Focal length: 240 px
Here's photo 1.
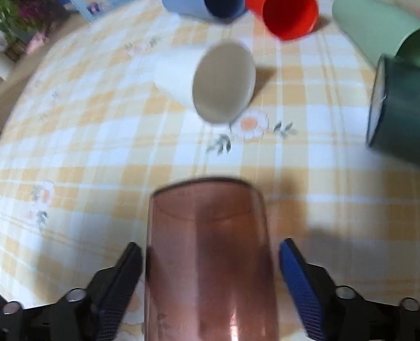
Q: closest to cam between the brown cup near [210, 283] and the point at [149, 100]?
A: brown cup near [210, 283]
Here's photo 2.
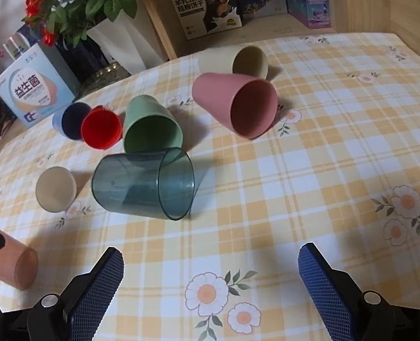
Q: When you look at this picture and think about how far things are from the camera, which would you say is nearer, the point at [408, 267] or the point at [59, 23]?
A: point at [408, 267]
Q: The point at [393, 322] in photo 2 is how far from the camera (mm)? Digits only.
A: 50
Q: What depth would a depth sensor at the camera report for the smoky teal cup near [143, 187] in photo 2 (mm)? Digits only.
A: 206
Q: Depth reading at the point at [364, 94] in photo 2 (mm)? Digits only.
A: 289
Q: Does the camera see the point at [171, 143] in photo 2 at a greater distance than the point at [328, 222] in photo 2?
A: Yes
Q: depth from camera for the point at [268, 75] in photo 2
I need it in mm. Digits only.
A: 374
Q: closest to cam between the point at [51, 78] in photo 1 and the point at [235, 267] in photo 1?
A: point at [235, 267] in photo 1
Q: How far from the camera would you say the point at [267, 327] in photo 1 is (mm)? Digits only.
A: 78
